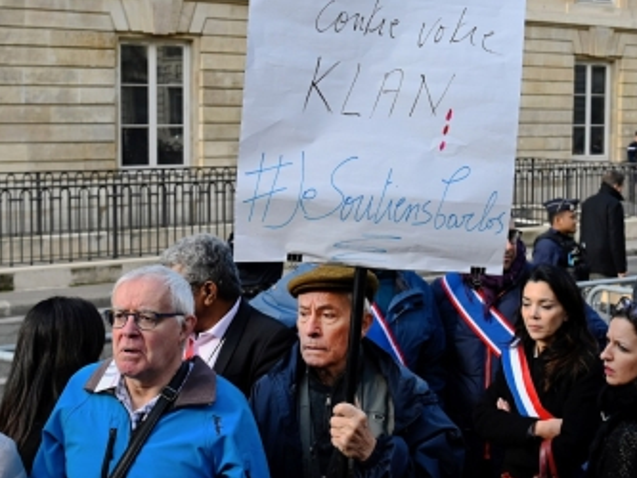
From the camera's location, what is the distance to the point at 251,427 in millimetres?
3125

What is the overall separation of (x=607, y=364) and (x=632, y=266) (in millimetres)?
13902

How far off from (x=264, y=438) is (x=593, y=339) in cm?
168

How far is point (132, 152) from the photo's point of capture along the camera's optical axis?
20436 millimetres

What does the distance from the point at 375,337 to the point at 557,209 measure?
182 inches

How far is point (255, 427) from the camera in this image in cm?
313

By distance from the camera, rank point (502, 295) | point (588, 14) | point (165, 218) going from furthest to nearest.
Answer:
point (588, 14), point (165, 218), point (502, 295)

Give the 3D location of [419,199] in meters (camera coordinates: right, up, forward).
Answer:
(0.29, 0.11, 3.16)

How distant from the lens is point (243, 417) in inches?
123

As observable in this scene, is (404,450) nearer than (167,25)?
Yes

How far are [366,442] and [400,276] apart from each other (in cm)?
202

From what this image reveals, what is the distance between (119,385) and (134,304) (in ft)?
0.78

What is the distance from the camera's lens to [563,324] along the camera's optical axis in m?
4.40

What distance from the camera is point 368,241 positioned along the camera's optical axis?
124 inches

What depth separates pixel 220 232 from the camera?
18.5m

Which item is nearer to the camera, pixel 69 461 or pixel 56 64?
pixel 69 461

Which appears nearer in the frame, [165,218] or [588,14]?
[165,218]

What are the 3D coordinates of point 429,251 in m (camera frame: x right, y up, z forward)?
(0.33, -0.04, 3.20)

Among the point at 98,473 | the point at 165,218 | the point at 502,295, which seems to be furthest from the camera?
the point at 165,218

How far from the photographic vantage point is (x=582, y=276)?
9546 millimetres

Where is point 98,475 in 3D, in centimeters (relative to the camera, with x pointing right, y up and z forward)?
(-61, -66, 313)

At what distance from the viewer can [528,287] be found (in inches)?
176

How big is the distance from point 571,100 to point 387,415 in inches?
957
